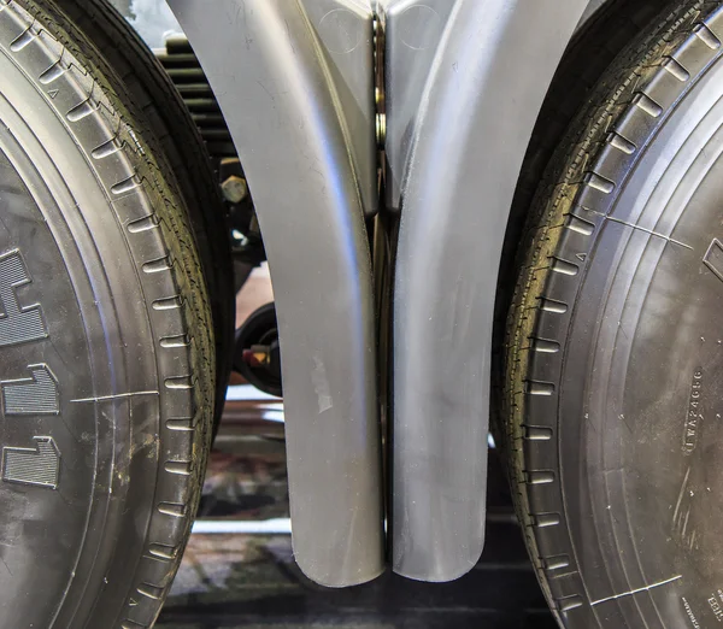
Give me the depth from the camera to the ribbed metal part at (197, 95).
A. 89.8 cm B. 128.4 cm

A. 89.8 cm

